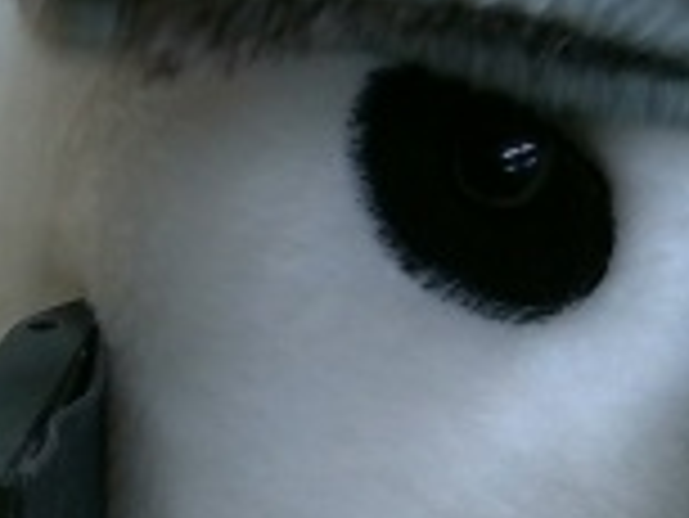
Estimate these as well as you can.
Pixel (x=209, y=182) is at a depth of ninety-eight millimetres.
The depth of pixel (x=605, y=506) is eighty-nine millimetres.
The black-and-white plush panda seen at (x=339, y=493) sits ninety-five millimetres from the camera.
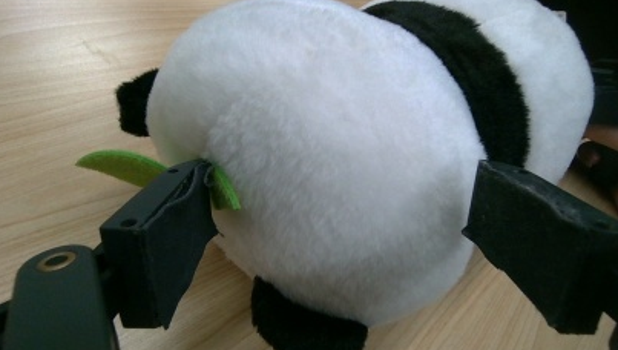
The green felt leaf seen at (x=120, y=166) is at a depth of one hundred twenty-seven millimetres.
The depth of pixel (x=401, y=161) is one hundred nine millimetres.
Pixel (x=36, y=247) sits one hundred forty millimetres from the camera.
